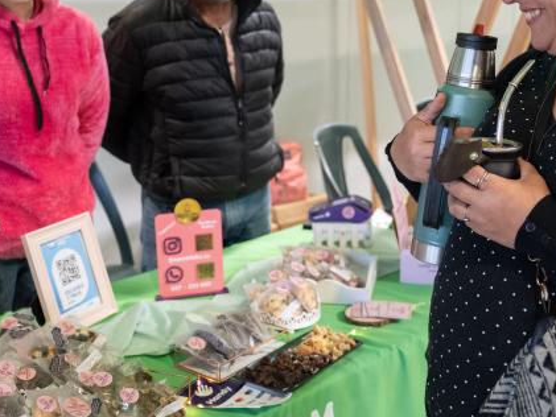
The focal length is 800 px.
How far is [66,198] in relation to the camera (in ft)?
7.46

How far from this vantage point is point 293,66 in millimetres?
5088

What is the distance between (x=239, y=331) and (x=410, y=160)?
0.72 metres

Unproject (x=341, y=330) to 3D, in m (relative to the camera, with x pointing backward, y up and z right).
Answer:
(-1.89, -0.29, 0.15)

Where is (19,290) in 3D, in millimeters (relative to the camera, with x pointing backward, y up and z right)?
(-2245, -219, -688)

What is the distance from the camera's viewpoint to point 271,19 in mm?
2922

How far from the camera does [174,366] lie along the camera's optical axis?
1725 mm

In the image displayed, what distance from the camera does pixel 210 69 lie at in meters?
2.70

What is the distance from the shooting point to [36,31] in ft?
7.20

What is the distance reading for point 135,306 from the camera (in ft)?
6.28

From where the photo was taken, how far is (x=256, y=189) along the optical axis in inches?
116

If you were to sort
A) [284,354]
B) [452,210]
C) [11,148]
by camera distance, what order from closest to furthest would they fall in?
[452,210], [284,354], [11,148]

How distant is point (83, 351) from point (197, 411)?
249mm

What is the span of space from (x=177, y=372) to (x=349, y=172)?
170 inches

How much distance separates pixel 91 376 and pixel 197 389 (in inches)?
8.6

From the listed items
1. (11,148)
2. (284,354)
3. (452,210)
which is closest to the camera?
(452,210)

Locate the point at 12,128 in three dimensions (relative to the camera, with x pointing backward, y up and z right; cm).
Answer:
(-214, 21, -68)

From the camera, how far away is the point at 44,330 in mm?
1659

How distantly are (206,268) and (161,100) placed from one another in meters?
0.85

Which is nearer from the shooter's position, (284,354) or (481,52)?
(481,52)

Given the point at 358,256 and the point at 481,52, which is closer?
the point at 481,52

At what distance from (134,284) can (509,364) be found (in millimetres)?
1328
